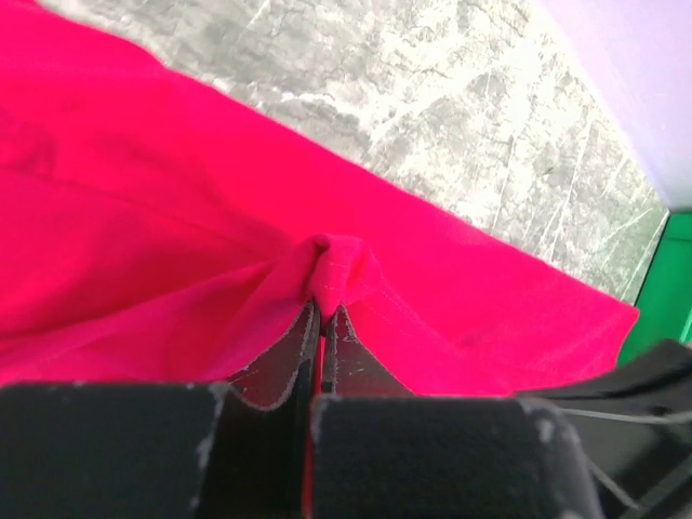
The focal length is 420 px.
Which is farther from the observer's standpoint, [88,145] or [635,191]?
[635,191]

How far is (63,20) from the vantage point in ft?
0.535

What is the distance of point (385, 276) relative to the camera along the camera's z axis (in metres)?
0.279

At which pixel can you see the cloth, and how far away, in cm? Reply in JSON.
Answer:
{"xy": [336, 271], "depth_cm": 15.9}

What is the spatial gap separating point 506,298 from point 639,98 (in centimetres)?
22.1

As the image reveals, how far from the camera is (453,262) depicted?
12.33 inches

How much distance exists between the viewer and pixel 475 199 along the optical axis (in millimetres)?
325

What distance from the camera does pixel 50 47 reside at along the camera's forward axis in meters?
0.160

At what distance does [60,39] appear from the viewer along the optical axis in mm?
162

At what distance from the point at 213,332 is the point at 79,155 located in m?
0.101

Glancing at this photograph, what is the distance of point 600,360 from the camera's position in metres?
0.474

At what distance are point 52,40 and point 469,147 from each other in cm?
25.3

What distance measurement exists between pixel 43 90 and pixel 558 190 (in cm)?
38.5

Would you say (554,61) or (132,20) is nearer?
(132,20)

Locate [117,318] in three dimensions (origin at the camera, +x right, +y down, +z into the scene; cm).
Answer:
(-10.5, 2.6, 19.4)

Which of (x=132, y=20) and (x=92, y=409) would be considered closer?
(x=92, y=409)

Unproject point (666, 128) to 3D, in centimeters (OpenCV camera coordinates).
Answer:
(30.9, -12.9, 40.1)

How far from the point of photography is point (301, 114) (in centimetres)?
23.2
